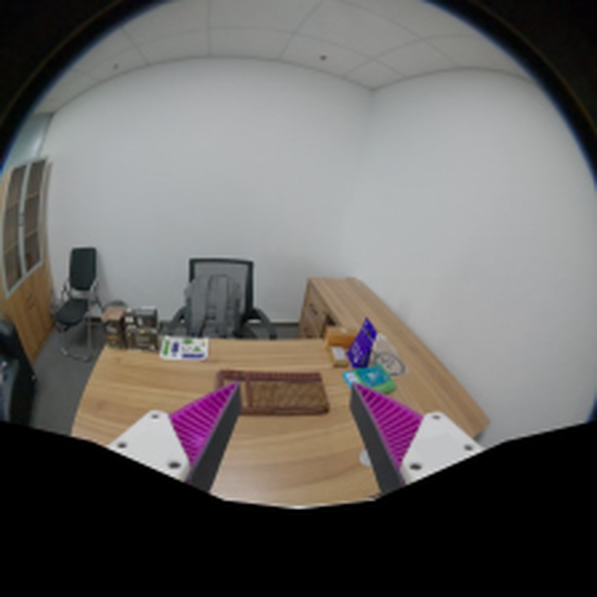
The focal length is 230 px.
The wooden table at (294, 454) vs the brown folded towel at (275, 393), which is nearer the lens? wooden table
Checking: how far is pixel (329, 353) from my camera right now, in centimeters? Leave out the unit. 98.2
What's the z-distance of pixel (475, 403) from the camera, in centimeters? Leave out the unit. 75.9
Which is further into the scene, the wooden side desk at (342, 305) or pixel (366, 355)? wooden side desk at (342, 305)
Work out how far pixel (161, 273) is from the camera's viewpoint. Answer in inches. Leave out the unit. 68.3
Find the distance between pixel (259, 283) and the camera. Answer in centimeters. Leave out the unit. 207.9
